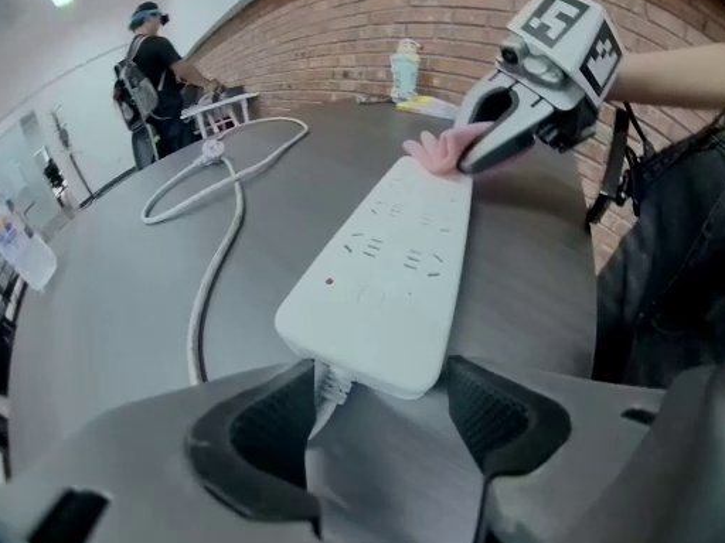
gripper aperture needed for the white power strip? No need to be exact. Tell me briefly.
8cm wide.
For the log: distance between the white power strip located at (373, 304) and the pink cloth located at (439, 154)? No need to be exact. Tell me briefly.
I'd say 16cm.
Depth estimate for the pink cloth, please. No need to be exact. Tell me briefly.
19cm.
